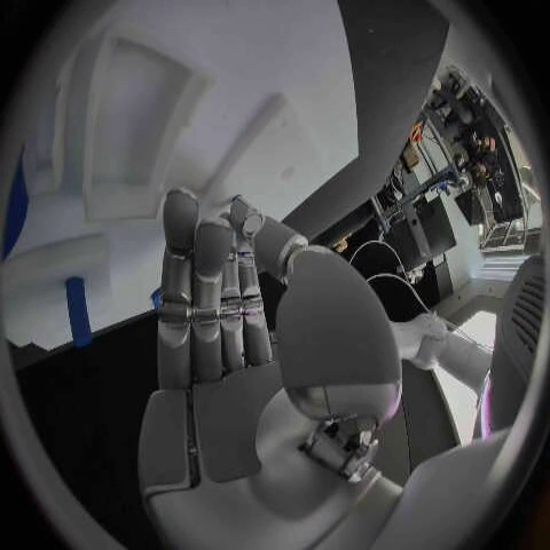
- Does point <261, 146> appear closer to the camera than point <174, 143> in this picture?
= no
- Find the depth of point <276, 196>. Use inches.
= 6.6
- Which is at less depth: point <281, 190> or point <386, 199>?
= point <281, 190>
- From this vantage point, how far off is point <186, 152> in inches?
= 2.7
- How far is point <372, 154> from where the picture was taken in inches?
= 7.5
